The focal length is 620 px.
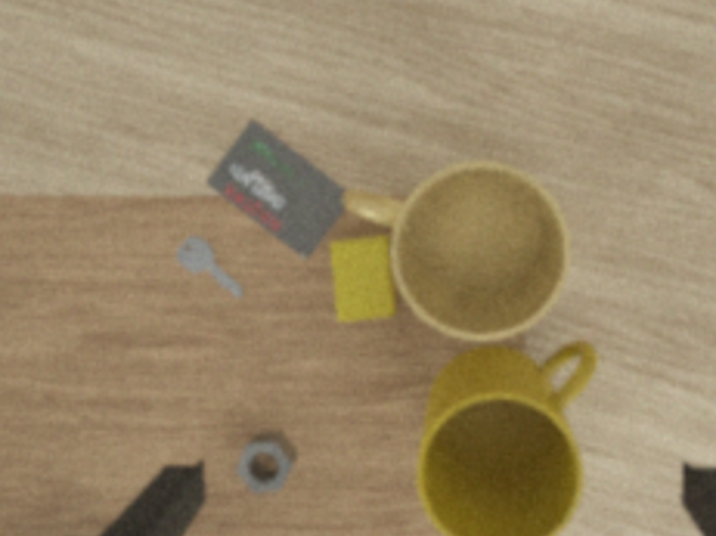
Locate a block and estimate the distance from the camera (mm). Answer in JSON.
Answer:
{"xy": [364, 277], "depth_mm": 398}

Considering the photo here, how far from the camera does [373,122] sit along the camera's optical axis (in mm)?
403

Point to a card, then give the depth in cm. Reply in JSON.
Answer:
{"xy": [280, 190], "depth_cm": 42.0}

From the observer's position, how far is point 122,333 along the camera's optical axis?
0.46 meters

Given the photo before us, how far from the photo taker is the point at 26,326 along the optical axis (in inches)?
18.37

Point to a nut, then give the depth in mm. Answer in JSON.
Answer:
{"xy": [258, 472], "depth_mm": 444}

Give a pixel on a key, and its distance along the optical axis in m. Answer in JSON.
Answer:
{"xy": [206, 261], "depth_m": 0.434}

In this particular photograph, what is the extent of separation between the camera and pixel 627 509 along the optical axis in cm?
41.2

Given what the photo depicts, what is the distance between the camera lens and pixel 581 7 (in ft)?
1.21

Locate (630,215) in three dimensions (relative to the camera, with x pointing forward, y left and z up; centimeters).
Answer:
(38.2, -17.9, 3.5)

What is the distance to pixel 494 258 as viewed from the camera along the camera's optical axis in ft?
1.31

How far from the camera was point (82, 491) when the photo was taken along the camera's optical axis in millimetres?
477

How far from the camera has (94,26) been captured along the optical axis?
427 millimetres

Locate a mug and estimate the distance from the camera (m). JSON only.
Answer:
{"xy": [475, 249], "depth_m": 0.399}
